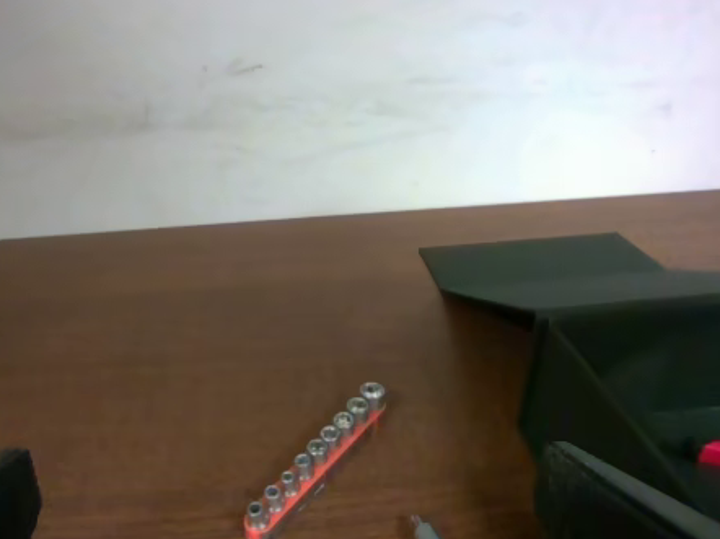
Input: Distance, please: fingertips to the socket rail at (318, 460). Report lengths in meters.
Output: ~0.209m
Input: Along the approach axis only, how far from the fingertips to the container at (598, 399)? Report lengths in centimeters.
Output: ~12.2cm
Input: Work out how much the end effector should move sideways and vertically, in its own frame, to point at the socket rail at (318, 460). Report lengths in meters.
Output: 0.017m right and 0.143m down
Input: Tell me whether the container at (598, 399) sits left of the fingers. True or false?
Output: False
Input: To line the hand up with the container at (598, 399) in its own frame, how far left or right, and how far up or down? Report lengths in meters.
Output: 0.142m right and 0.079m down
